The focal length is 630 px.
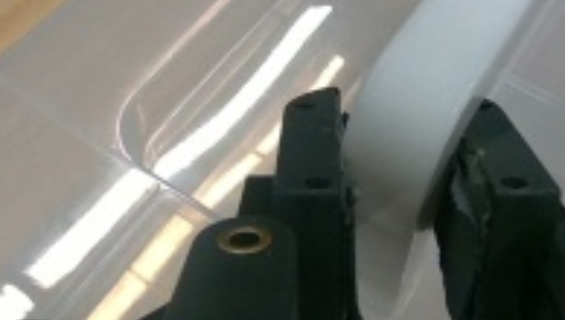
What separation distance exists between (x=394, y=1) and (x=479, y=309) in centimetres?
31.8

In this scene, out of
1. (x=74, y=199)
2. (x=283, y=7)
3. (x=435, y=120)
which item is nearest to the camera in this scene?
(x=435, y=120)

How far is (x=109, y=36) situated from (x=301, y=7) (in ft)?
0.371

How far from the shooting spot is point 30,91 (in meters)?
0.354

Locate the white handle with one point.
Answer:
[496, 7]

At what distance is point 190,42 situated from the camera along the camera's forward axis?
1.211ft

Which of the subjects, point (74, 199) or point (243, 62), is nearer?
point (74, 199)

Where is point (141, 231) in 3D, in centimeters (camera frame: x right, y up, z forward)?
(-6.6, -3.4, 31.0)

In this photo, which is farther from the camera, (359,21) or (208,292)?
(359,21)

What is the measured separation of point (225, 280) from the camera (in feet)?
0.234

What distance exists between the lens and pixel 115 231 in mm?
310

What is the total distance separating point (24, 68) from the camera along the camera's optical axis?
361mm

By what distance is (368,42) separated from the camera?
36.6 cm

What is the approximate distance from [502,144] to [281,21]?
29.5 cm

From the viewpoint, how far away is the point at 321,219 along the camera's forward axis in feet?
0.282

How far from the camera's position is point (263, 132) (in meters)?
0.335

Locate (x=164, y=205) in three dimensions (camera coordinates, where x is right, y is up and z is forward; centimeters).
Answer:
(-5.7, -2.2, 31.6)

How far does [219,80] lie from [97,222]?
0.332ft
